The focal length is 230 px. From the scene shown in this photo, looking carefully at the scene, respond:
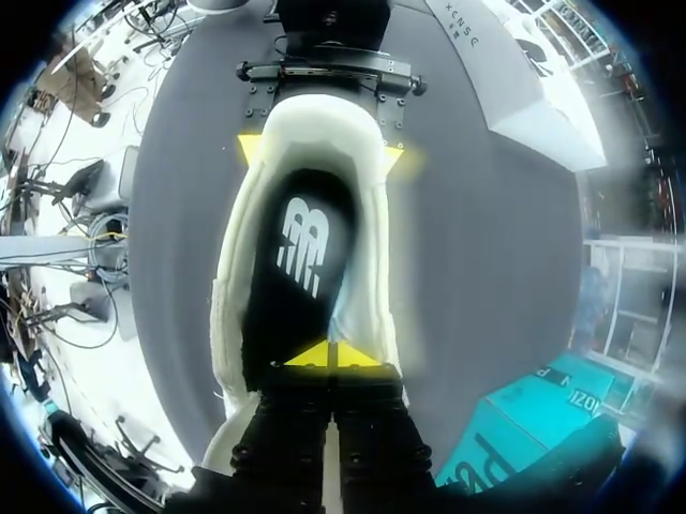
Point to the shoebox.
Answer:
(536, 119)

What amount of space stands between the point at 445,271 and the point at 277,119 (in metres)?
0.187

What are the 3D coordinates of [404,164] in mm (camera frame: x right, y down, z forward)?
(61, -85, 183)

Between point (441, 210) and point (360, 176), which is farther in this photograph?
point (441, 210)

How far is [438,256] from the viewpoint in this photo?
19.2 centimetres

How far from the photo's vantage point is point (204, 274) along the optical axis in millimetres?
167

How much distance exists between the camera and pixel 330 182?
5.36 inches

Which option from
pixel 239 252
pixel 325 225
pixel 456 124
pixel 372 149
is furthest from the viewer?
pixel 456 124

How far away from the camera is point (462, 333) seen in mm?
202

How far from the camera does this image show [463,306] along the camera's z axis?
19.9 cm

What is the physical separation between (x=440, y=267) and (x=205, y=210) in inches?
8.37

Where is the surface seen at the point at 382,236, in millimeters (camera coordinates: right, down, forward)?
(19, -10, 93)

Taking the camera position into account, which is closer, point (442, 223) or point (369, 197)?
point (369, 197)

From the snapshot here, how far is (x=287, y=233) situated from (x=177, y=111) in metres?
0.191

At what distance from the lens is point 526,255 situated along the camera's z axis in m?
0.210

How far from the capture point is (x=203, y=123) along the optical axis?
158mm

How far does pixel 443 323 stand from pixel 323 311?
129 millimetres

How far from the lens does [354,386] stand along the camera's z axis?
7.5 cm
